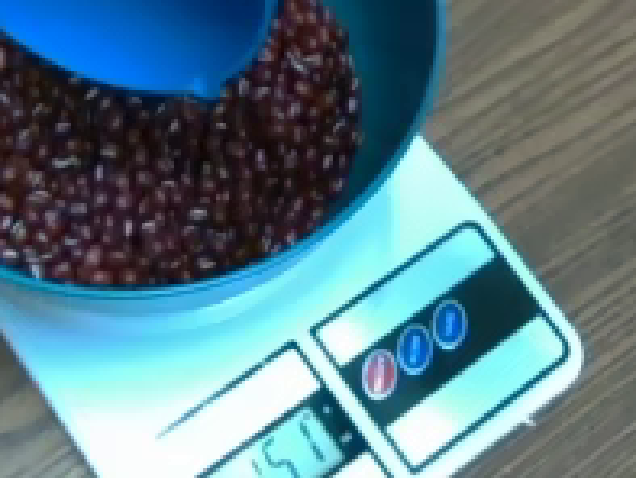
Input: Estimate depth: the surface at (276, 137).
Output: 32.0cm.
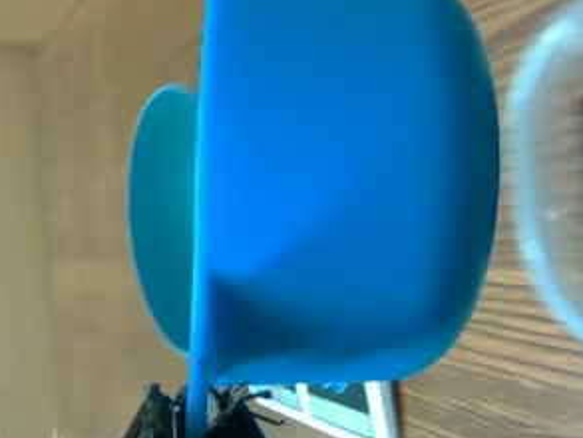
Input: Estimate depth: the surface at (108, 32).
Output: 77.8cm.
